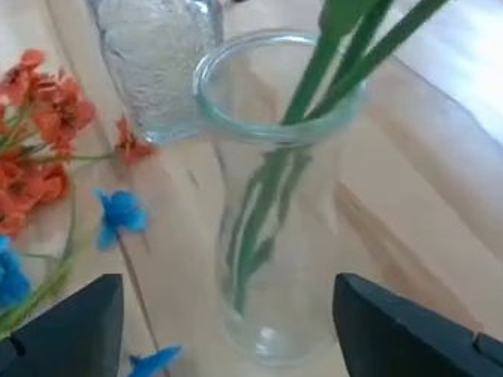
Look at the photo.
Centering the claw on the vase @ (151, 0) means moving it 31 mm to the left and 71 mm up.
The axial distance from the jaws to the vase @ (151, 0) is 169 mm.
